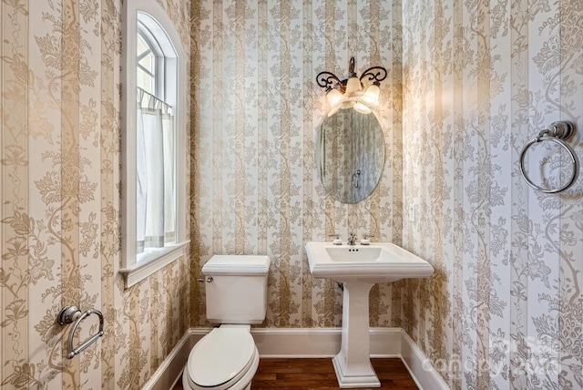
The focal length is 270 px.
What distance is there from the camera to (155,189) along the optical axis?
5.20 feet

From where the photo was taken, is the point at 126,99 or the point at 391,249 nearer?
the point at 126,99

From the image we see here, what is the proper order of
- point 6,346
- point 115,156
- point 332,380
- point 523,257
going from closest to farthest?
point 6,346
point 523,257
point 115,156
point 332,380

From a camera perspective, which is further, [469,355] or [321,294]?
[321,294]

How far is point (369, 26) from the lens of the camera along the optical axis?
2021 millimetres

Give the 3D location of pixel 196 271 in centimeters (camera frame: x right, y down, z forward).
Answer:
(-73, 58, 203)

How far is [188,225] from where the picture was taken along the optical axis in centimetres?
196

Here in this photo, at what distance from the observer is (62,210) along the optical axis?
2.88 ft

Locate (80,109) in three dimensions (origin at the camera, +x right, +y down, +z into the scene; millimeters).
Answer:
(-758, -306, 958)

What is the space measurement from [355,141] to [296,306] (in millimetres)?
1341

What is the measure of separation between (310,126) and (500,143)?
49.3 inches

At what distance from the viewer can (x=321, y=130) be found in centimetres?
203

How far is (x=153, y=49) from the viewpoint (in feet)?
5.71

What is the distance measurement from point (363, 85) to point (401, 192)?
2.84ft

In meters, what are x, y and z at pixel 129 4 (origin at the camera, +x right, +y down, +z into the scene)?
(-0.75, -0.88, 1.23)

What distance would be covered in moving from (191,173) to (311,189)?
919mm

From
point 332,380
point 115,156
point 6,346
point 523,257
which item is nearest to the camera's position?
point 6,346

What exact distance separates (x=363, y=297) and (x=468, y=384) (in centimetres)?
63

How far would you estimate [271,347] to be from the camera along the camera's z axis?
2.01 metres

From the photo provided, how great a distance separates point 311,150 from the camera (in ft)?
6.67

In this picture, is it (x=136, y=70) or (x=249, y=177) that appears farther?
(x=249, y=177)

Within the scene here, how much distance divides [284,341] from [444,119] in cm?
184

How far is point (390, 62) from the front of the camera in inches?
80.4
